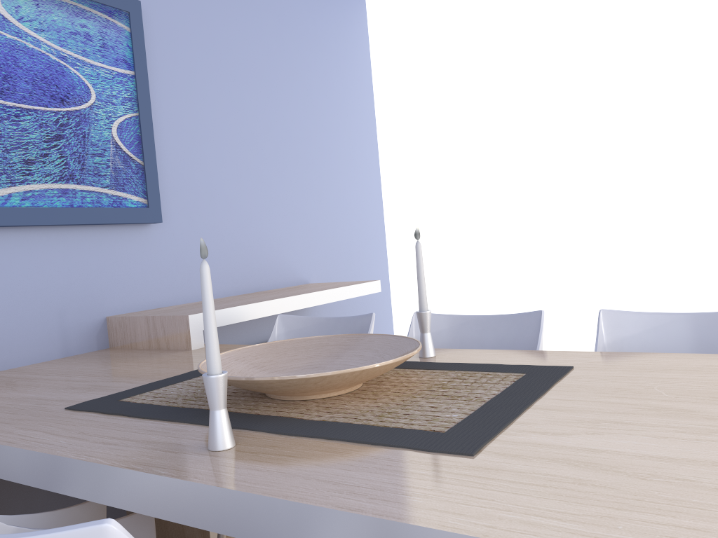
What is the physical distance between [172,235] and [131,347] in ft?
1.87

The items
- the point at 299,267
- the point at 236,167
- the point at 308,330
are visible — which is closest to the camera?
the point at 308,330

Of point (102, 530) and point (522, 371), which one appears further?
point (522, 371)

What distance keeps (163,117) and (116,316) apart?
2.93 ft

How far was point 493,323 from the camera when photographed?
1.98 m

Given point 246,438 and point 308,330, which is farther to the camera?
point 308,330

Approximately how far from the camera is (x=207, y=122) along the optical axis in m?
2.90

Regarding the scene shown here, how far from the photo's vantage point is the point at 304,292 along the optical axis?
9.15 feet

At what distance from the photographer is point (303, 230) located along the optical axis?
3.46 m

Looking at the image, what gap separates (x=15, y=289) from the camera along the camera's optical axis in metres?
2.11

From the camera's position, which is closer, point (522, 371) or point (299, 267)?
point (522, 371)

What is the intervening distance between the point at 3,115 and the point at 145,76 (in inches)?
25.0

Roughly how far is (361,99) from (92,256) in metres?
2.24

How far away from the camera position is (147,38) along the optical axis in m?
2.63

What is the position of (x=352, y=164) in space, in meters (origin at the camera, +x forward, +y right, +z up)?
(3.91, -0.04, 0.66)

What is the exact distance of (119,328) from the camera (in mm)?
2358

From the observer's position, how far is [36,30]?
2.15 m

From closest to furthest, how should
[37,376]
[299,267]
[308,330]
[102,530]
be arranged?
1. [102,530]
2. [37,376]
3. [308,330]
4. [299,267]

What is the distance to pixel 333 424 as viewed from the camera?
3.58 ft

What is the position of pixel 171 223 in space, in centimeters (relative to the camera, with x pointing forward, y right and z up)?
(269, -81, 20)

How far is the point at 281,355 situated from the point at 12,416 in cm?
61

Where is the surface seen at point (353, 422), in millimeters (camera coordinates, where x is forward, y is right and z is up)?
(1096, -9, -271)

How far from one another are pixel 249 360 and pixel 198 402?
7.3 inches
